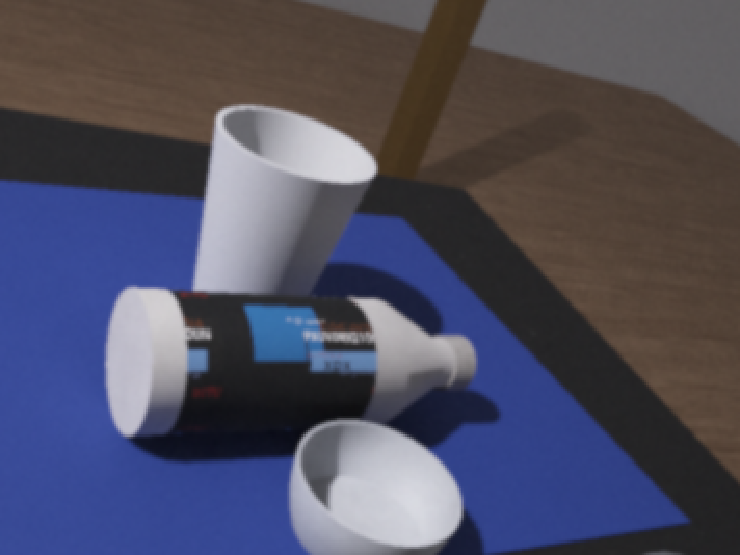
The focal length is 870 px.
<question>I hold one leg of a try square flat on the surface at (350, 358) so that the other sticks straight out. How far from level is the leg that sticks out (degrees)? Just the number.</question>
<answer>41</answer>
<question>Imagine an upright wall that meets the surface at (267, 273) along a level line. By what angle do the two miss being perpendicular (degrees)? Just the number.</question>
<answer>83</answer>
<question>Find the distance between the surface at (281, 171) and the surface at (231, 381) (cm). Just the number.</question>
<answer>11</answer>
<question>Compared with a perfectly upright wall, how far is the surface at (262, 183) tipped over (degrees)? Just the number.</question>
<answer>7</answer>
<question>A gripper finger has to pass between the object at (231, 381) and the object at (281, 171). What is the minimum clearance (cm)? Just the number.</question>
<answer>3</answer>
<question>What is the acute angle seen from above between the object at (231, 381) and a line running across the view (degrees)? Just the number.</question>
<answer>27</answer>
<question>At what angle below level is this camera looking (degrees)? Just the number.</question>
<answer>26</answer>
